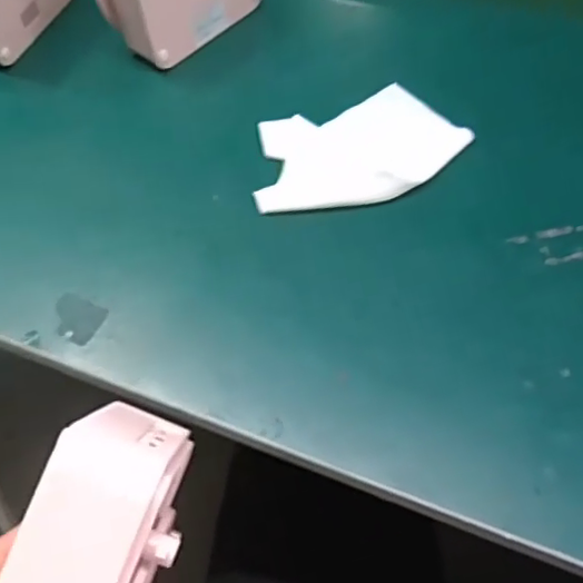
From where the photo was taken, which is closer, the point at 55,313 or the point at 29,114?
the point at 55,313

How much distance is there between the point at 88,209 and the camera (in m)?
0.471

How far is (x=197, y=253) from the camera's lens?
44.6cm

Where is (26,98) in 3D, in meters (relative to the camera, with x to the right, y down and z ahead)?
(-0.224, -0.164, 0.539)

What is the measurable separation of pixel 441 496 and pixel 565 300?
14.6 centimetres

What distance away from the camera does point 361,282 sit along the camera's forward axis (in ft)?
1.371

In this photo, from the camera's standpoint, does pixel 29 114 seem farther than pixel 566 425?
Yes

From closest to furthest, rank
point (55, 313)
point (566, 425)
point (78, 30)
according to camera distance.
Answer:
point (566, 425)
point (55, 313)
point (78, 30)

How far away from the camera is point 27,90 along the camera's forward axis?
54.3 cm

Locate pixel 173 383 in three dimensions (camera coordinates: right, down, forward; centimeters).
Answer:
(-7.1, 5.3, 39.7)

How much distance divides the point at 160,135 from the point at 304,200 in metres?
0.137

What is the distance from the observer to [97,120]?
0.518 m

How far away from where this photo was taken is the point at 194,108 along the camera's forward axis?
51.9 centimetres

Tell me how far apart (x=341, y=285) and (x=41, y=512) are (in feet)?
0.744

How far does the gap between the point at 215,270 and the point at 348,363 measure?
0.112 m

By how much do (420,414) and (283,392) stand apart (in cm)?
8.0

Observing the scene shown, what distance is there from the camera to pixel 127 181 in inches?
18.94

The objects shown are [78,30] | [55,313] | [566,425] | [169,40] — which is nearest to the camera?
[566,425]

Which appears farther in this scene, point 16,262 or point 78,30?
point 78,30

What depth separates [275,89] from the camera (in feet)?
1.748

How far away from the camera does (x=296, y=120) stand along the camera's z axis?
49.4 centimetres

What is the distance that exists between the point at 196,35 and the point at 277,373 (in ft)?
1.028

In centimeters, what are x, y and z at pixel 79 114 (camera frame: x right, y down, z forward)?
(-17.4, -14.7, 52.3)
